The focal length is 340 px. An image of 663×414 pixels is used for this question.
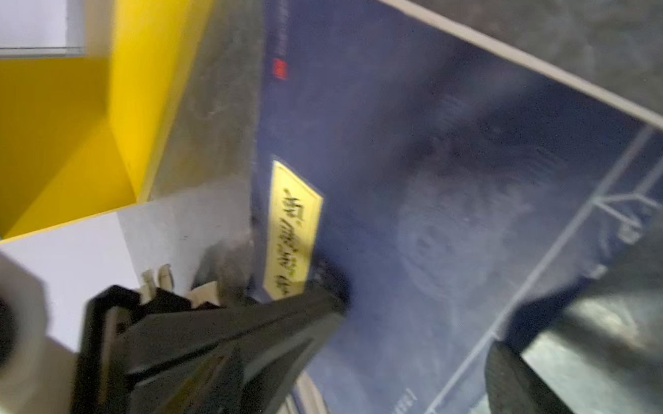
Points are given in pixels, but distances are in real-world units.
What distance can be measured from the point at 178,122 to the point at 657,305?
12.21 inches

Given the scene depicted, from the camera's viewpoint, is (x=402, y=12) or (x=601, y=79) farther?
(x=402, y=12)

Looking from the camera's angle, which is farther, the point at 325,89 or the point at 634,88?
the point at 325,89

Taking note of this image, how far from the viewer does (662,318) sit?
0.074m

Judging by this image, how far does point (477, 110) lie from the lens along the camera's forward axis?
8.4 centimetres

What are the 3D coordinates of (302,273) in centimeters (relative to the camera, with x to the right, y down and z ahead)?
(-1.3, 3.0, 17.9)

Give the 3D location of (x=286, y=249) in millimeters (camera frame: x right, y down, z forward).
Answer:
(-22, 19, 183)

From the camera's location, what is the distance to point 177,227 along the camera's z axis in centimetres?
38.9

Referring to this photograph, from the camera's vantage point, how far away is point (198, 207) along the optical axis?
313 mm

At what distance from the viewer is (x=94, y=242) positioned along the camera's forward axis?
0.720m

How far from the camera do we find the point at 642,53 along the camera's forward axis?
0.062 metres

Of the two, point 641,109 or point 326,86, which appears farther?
point 326,86

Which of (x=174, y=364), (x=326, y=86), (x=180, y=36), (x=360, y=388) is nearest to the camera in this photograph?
(x=326, y=86)

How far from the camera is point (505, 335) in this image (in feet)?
0.325

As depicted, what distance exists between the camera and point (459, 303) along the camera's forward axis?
0.108 meters

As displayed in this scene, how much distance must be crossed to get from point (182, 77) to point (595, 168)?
0.843 ft

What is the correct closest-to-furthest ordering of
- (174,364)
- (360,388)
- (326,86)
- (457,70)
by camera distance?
(457,70) < (326,86) < (174,364) < (360,388)

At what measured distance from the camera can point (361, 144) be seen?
117 mm

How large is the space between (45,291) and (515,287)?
0.140 metres

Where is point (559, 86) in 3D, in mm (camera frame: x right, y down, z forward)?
(52, -26, 70)

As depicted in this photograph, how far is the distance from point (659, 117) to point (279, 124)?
0.408 feet

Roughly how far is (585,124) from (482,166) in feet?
0.084
